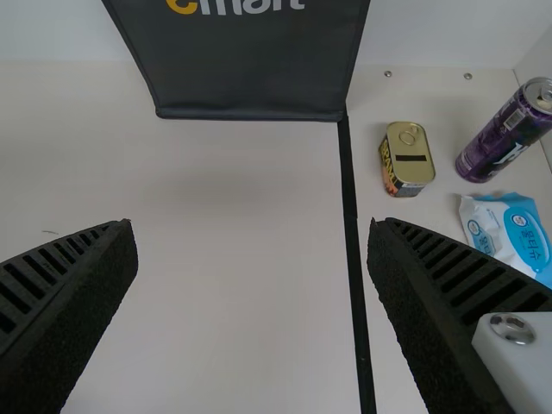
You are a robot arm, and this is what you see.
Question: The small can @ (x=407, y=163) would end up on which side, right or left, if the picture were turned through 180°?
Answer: Left

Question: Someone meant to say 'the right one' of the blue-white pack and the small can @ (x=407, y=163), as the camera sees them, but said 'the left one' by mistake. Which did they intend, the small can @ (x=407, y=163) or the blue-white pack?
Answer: The blue-white pack

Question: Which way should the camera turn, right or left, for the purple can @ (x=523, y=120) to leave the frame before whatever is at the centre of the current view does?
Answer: Left

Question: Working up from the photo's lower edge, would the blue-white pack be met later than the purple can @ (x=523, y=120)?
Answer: No

